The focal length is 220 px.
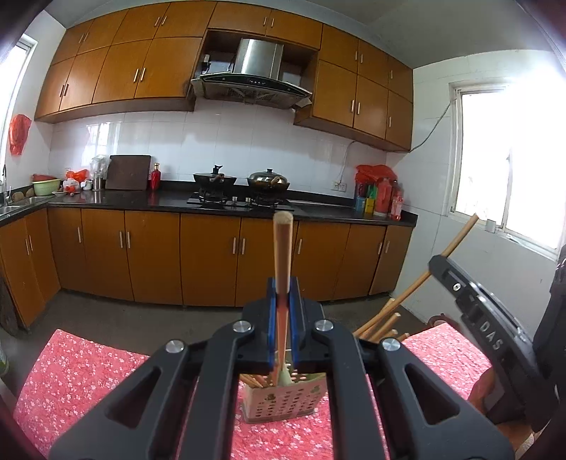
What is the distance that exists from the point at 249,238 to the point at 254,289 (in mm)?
382

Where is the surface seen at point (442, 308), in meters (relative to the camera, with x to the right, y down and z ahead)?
(1.340, 0.648, 1.365)

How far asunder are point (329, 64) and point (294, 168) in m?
0.99

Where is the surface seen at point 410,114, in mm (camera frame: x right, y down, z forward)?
(1271, -1162, 1657)

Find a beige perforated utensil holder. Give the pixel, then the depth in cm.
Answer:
(279, 407), 25.5 cm

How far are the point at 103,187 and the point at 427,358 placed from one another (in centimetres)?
226.6

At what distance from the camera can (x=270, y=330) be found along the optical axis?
7.9cm

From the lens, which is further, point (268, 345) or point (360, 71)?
point (360, 71)

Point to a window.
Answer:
(506, 159)

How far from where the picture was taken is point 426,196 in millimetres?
1621

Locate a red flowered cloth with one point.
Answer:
(81, 372)

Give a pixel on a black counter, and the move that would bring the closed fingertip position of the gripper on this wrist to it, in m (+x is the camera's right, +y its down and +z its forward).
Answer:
[142,202], offset (-0.883, -0.216, 1.028)

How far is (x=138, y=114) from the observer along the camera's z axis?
53.18 inches

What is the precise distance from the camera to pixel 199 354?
0.219 feet

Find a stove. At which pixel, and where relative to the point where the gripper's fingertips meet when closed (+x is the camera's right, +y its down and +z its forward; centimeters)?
[240,204], offset (-27.4, -20.6, 126.0)

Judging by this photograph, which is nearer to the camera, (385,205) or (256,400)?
(256,400)

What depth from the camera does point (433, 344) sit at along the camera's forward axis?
0.48 m

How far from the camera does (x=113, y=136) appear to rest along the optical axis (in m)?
1.33

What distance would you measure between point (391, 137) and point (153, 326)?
240.6 cm

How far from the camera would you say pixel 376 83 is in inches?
58.20

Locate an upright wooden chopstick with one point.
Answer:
(282, 248)

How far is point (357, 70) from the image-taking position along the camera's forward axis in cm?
140.1

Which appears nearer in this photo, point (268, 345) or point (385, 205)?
point (268, 345)
